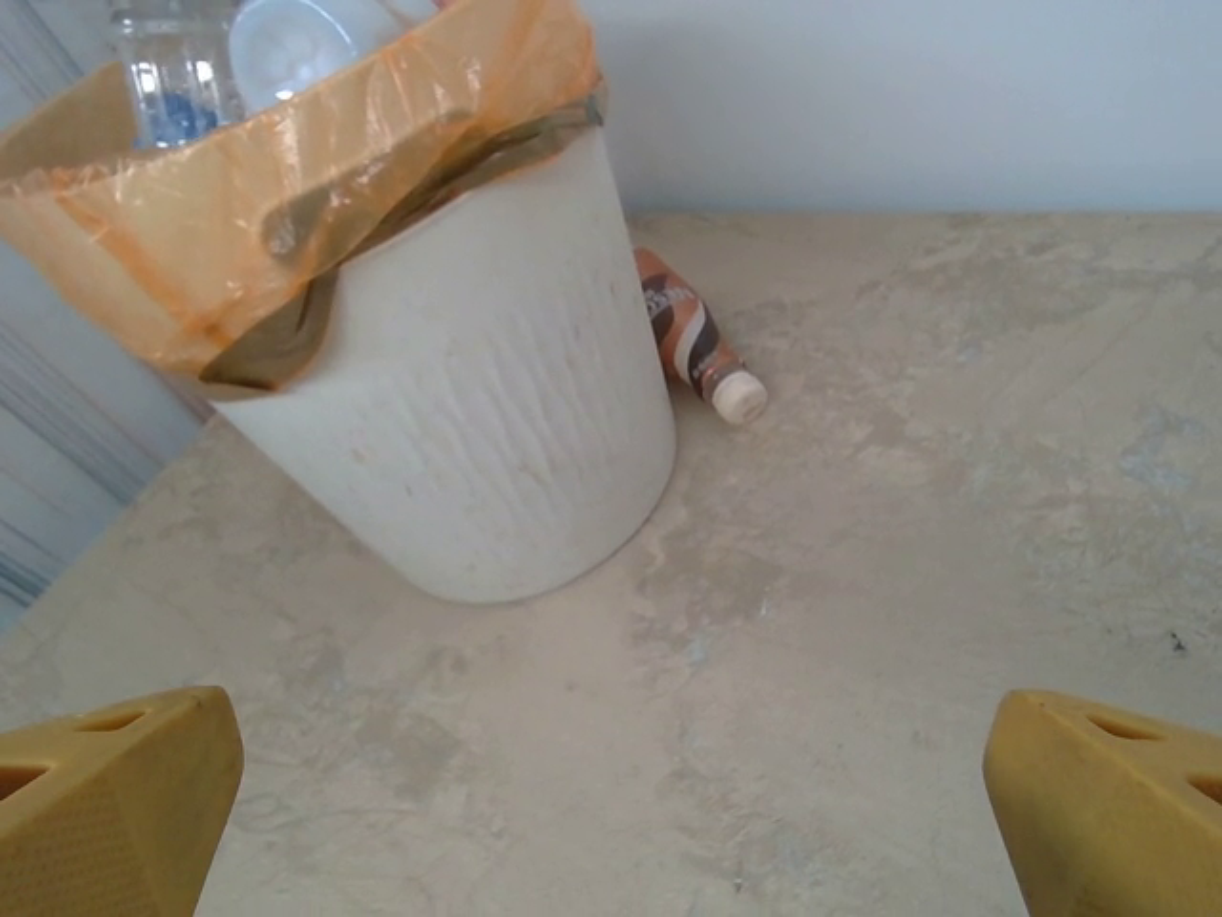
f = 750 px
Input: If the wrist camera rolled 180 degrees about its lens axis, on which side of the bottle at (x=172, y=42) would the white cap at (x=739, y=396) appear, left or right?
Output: left
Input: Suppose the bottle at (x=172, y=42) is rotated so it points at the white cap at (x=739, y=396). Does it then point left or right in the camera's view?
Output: right
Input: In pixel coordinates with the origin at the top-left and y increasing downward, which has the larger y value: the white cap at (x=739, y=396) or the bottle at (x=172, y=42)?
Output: the white cap
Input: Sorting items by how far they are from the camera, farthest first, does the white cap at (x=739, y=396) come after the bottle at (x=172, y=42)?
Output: no
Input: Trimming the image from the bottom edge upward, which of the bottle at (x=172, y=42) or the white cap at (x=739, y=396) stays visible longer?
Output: the bottle
